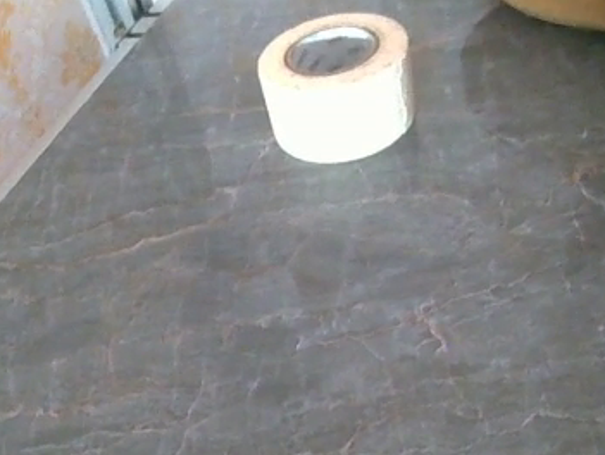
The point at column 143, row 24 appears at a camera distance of 494 mm.
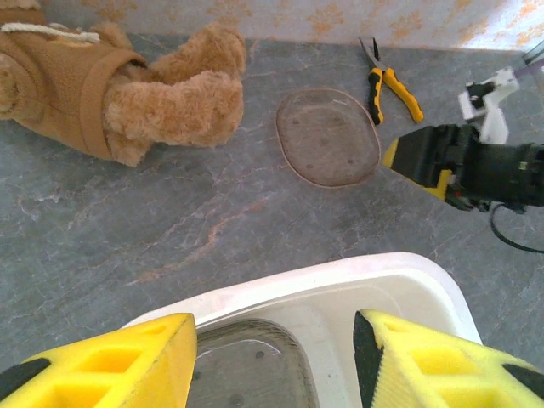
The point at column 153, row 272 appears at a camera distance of 340 mm.
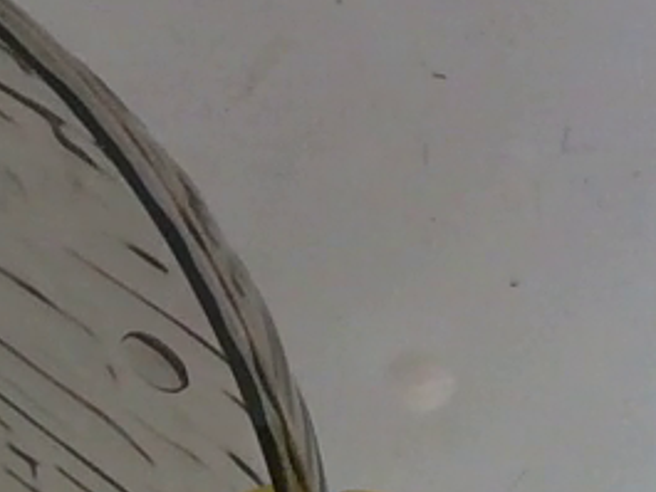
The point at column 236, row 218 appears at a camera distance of 139 mm.
